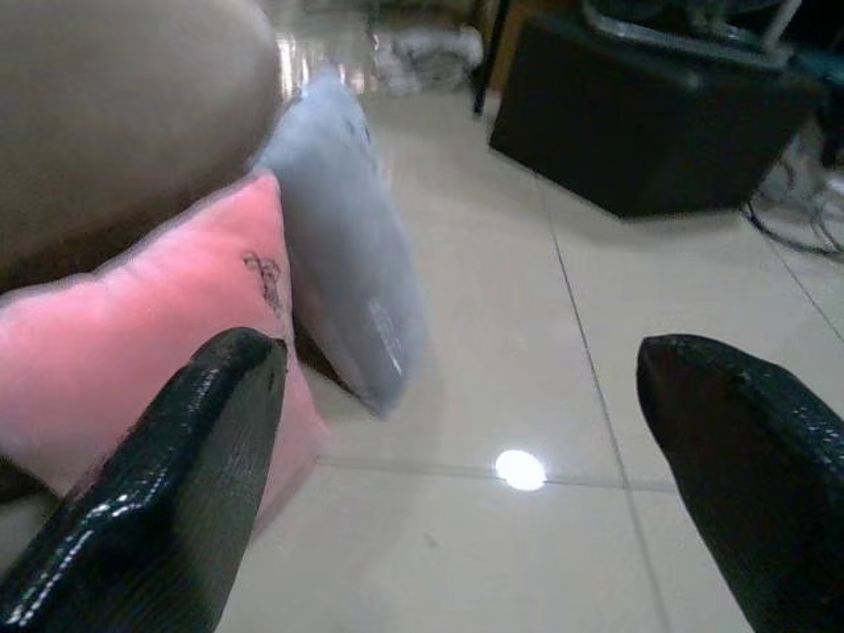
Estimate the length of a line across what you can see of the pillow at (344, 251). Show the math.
True size ≈ 39.6 cm
Edges: (304, 88), (383, 408)
Size in the image = √((383 - 304)² + (408 - 88)²) = 330 px
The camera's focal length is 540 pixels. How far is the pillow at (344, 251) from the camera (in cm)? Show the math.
Distance = focal length × true size / size in the image = 540 × 39.6 / 330 = 64.8 cm
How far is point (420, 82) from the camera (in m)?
1.407
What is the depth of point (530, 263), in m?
0.959
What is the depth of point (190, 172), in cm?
48.1
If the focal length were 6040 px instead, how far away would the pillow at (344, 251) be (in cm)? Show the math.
Distance = focal length × true size / size in the image = 6040 × 39.6 / 330 = 724.8 cm
